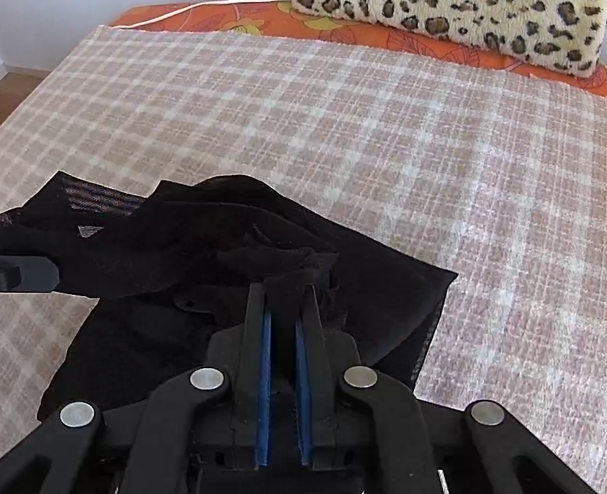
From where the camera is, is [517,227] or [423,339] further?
[517,227]

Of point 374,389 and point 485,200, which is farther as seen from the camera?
point 485,200

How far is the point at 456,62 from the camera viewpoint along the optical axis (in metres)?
0.362

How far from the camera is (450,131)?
0.315m

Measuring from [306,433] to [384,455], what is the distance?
1.7 centimetres

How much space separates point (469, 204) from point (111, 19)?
873 mm

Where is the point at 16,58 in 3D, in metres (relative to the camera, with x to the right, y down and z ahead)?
(-1.061, -0.668, 1.151)

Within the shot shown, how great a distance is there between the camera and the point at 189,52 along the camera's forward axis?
17.53 inches

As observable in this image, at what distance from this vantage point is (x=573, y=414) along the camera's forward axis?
0.197 meters

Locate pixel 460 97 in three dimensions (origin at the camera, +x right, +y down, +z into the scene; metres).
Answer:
(0.141, -0.127, 0.331)

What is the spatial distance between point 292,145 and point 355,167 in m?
0.059

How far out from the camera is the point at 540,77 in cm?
33.4

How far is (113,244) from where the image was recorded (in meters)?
0.181

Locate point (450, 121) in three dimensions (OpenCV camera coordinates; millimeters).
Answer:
(123, -101, 320)

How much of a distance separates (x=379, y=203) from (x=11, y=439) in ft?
1.106

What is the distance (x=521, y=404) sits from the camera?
20.9 cm

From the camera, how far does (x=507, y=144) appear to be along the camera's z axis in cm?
29.8

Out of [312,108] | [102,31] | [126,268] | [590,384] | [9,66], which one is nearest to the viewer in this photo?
[126,268]

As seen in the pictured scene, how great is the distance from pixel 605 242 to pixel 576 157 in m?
0.078

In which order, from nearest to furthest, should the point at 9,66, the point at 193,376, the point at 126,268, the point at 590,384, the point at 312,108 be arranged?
the point at 193,376 < the point at 126,268 < the point at 590,384 < the point at 312,108 < the point at 9,66

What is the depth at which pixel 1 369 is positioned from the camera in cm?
27.1

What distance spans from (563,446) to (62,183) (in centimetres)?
31.0
